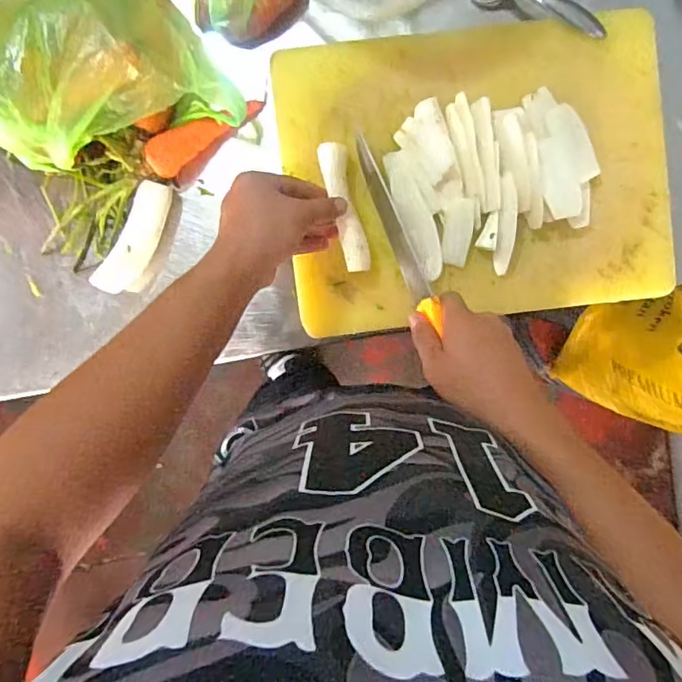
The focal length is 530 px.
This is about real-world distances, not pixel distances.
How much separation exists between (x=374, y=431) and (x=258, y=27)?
438mm

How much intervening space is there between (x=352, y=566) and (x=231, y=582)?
4.8cm

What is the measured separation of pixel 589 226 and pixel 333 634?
1.604ft

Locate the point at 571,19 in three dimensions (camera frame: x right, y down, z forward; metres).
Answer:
(0.240, -0.334, 0.508)

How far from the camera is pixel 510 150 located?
1.662 feet

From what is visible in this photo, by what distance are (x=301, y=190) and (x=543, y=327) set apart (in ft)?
3.081

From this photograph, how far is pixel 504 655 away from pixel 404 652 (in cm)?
3.6

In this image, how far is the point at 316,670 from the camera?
0.583 feet

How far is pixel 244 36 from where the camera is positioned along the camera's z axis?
0.534m

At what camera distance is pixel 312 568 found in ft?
0.712

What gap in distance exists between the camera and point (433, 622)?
0.684ft

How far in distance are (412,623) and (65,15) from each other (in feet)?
1.837

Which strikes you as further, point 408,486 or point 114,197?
point 114,197

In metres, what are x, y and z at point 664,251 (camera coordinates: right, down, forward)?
(0.341, -0.095, 0.520)

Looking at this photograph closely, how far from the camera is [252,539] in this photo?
23.8cm

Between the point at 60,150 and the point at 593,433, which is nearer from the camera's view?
the point at 60,150

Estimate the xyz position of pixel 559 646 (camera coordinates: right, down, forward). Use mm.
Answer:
(81, 111, 193)

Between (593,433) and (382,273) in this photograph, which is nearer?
(382,273)

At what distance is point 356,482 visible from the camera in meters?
0.286

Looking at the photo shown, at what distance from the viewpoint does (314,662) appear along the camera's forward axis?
18.0 cm

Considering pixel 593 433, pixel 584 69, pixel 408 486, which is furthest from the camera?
pixel 593 433

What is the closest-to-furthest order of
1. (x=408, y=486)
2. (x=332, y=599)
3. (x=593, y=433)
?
(x=332, y=599) → (x=408, y=486) → (x=593, y=433)

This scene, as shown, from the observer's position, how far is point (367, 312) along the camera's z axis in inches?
22.39
